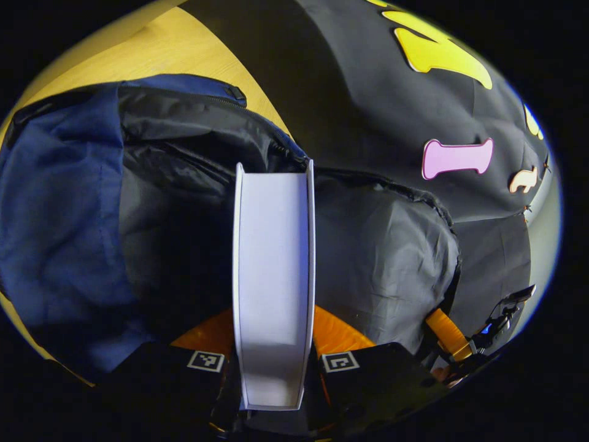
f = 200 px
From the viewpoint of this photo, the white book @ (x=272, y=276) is 8.9 centimeters away.
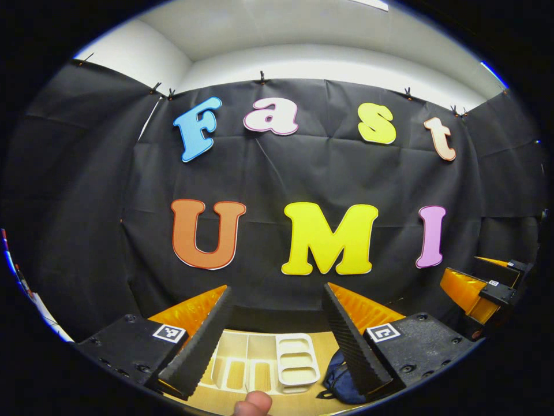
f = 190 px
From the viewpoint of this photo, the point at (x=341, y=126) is 69.0 centimeters away.
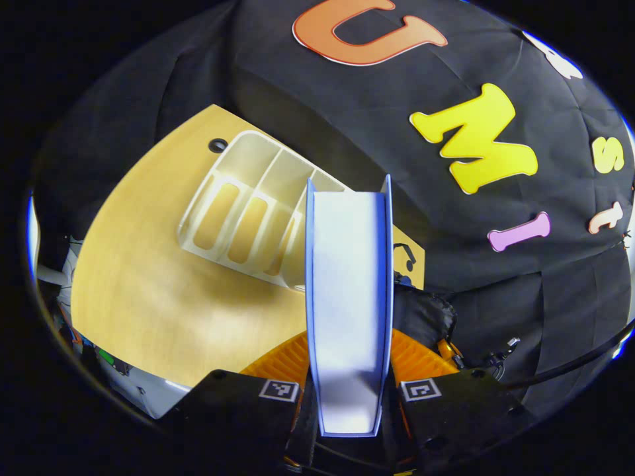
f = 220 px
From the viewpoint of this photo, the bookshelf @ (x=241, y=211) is 45.6 centimeters away.
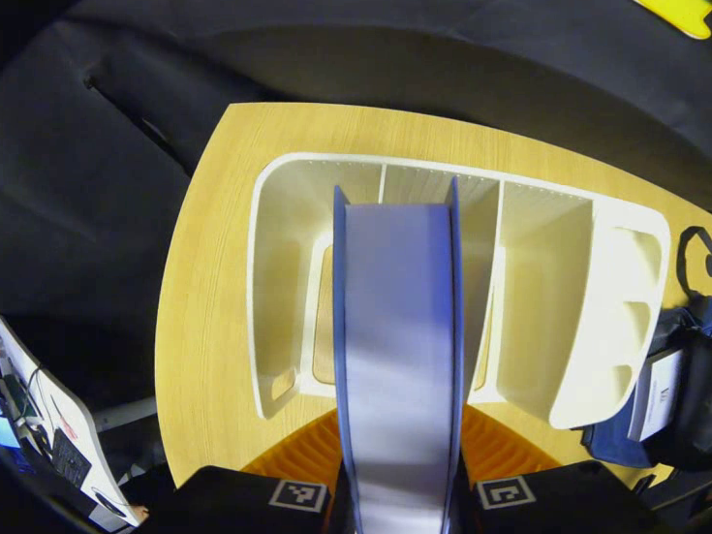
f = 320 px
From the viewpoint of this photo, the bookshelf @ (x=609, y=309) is 18.0 centimeters away.
